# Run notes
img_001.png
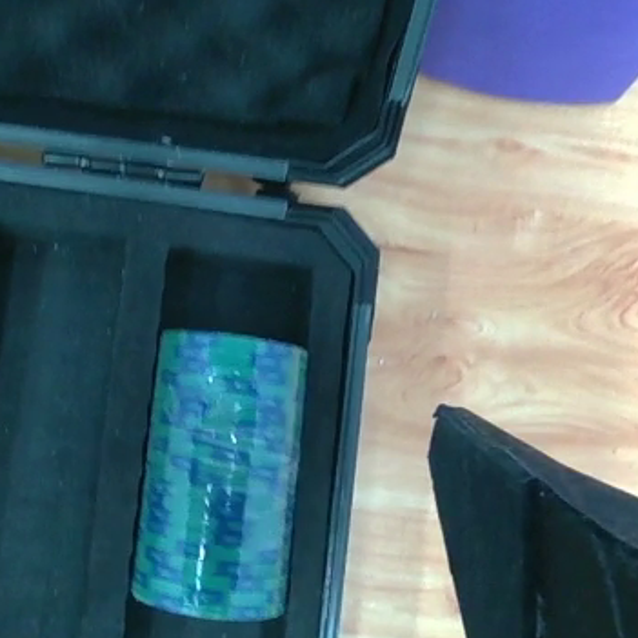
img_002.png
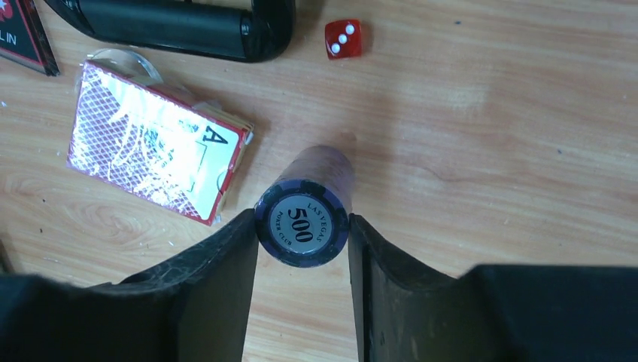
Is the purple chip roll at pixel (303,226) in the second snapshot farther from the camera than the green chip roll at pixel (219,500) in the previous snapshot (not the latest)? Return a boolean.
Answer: False
